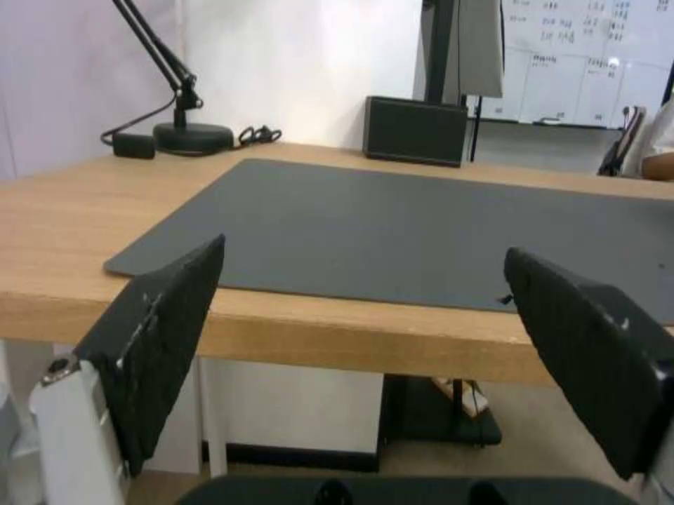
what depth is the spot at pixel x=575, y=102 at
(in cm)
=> 276.7 centimetres
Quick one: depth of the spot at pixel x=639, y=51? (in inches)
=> 106.8 inches
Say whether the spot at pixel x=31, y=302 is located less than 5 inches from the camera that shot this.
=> nope
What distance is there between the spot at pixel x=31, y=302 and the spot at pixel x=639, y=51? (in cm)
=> 383.5 centimetres
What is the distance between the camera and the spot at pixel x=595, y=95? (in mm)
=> 2769 millimetres
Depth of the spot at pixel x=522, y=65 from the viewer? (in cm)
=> 269.8 centimetres
